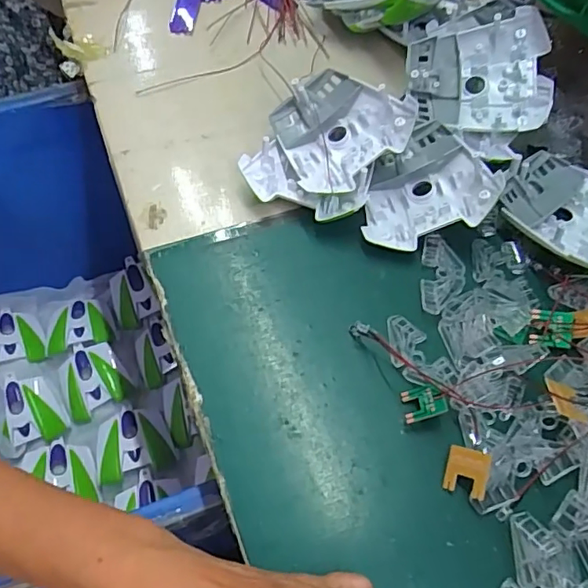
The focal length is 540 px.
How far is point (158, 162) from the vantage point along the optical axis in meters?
0.457

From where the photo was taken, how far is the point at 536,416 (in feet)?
1.088

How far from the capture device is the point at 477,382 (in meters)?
0.344

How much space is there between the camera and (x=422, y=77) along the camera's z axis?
17.84 inches

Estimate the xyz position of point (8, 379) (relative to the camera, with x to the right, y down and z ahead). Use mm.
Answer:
(-382, 114, 724)

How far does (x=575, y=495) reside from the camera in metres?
0.305

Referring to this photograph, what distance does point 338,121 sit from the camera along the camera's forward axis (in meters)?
0.443

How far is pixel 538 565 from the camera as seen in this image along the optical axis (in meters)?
0.289

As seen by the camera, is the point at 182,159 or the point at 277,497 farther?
the point at 182,159

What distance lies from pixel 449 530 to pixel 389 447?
0.055m

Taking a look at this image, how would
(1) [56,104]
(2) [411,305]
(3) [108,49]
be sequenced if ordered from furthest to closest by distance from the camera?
(1) [56,104], (3) [108,49], (2) [411,305]

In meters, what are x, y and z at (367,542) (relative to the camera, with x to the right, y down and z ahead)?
(0.041, 0.138, 0.303)

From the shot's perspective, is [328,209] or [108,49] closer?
[328,209]

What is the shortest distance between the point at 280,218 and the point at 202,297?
0.303ft

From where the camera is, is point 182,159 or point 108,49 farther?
point 108,49

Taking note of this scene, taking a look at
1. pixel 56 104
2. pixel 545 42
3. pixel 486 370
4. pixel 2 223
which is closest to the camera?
pixel 486 370

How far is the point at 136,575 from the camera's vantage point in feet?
0.784

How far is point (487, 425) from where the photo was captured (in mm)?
333

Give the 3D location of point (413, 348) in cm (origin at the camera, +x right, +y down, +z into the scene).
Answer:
(8.0, 3.7, 36.7)

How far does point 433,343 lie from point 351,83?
0.225 metres

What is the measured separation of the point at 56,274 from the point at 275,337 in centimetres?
53.5

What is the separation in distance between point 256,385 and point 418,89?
0.939 feet

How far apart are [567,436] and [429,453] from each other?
0.081 m
